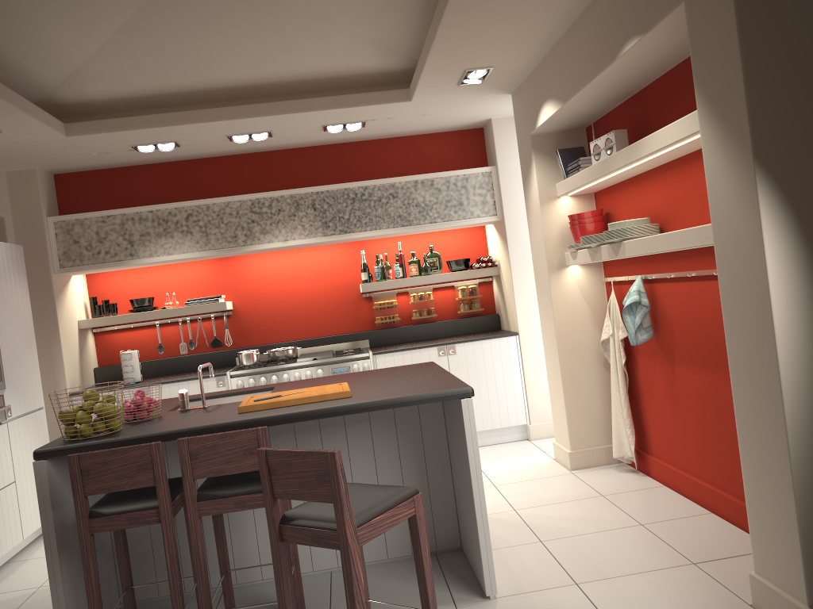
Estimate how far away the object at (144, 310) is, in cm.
683.6
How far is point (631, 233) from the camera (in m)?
4.392
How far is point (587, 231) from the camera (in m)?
5.115
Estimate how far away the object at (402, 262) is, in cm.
700.6
